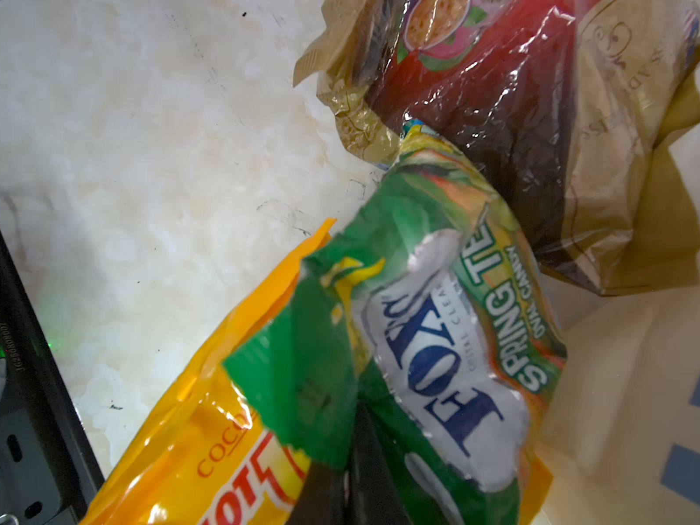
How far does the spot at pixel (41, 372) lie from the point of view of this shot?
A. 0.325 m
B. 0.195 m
B.
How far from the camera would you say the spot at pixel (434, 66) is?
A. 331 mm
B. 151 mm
B.
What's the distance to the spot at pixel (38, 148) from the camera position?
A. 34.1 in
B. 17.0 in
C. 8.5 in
C.
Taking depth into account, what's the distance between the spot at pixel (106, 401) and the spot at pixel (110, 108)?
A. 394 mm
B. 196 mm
B.
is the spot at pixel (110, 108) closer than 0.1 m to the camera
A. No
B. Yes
A.
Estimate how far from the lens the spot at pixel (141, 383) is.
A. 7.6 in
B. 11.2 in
A.
